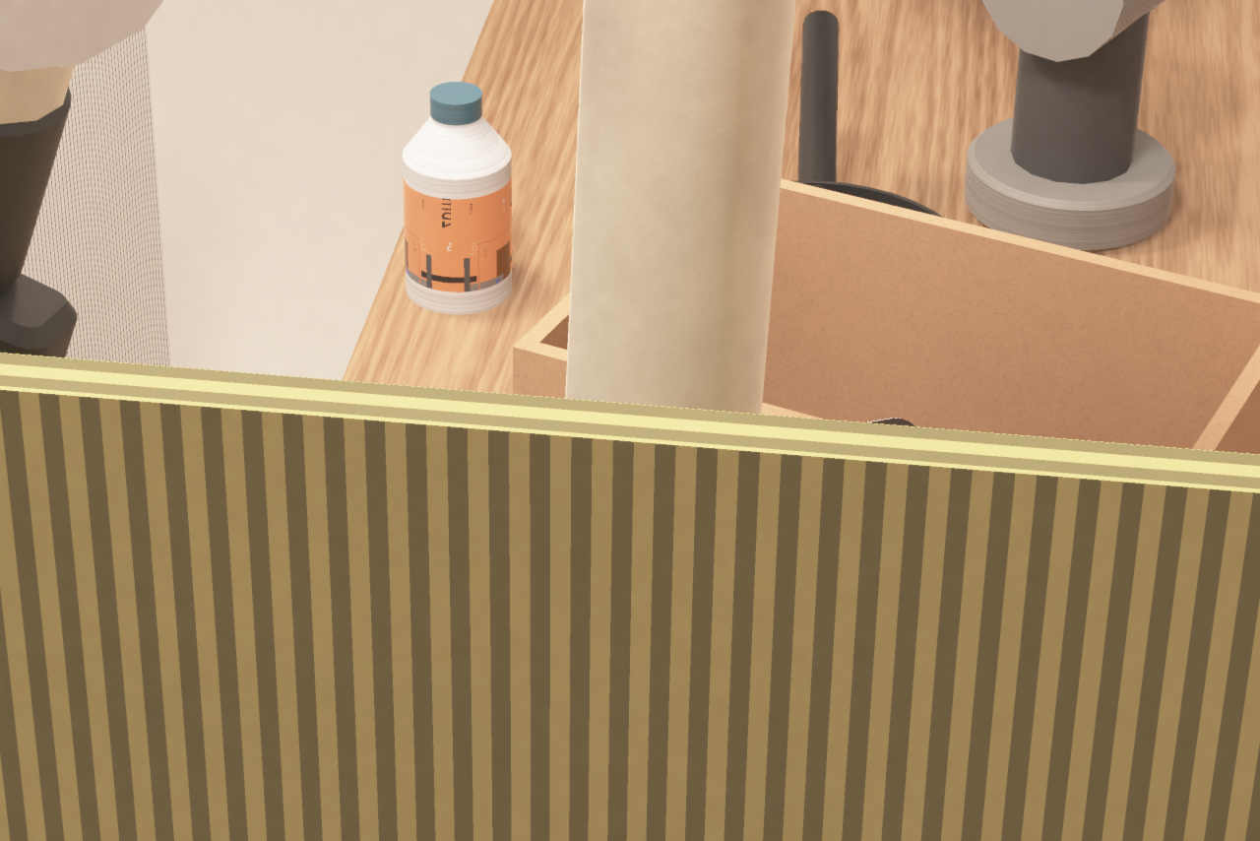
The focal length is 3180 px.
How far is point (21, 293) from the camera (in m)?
0.998
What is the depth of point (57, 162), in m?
2.285
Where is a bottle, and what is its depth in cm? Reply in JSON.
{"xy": [457, 207], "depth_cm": 181.8}
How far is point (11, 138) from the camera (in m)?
0.947
